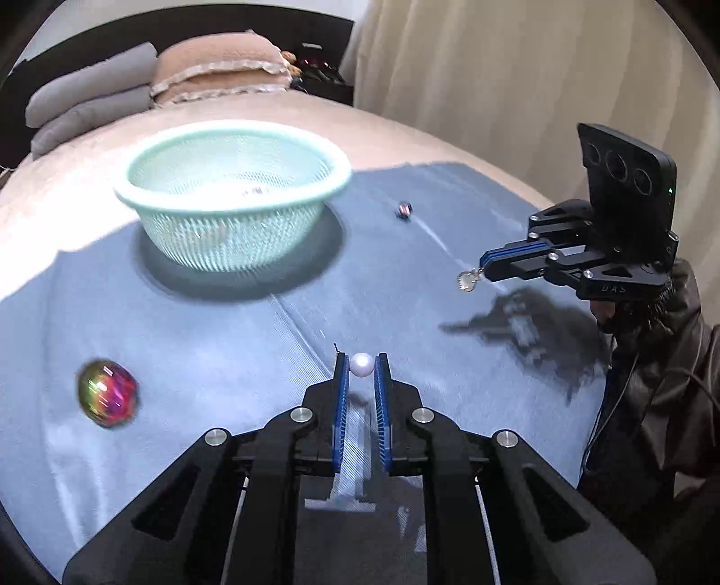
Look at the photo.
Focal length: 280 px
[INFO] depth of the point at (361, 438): 6 inches.
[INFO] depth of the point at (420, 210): 14 inches.
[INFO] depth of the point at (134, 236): 8 inches.
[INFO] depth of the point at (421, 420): 3 inches.
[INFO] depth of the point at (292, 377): 6 inches.
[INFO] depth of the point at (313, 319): 8 inches.
